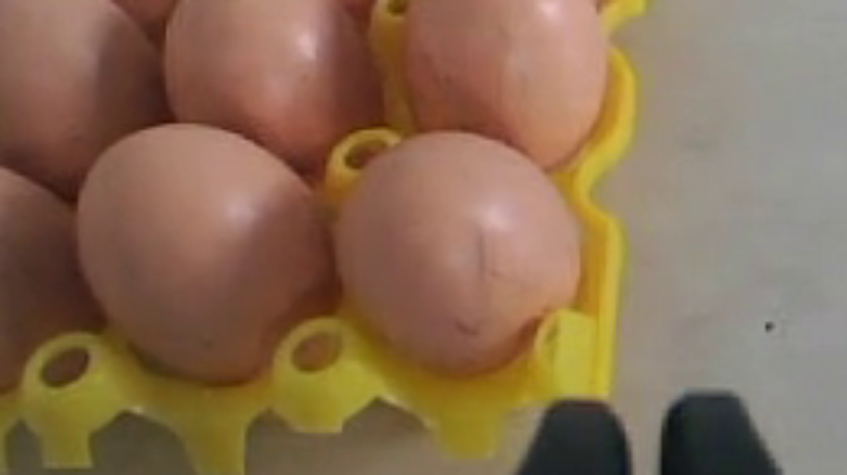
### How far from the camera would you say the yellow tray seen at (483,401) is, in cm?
The camera is 29.1 cm from the yellow tray seen at (483,401).

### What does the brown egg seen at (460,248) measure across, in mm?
My estimate is 44 mm.

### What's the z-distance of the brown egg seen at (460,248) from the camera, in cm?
Somewhere near 28.2 cm.

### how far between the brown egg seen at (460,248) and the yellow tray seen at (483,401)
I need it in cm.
It comes to 3.0 cm.

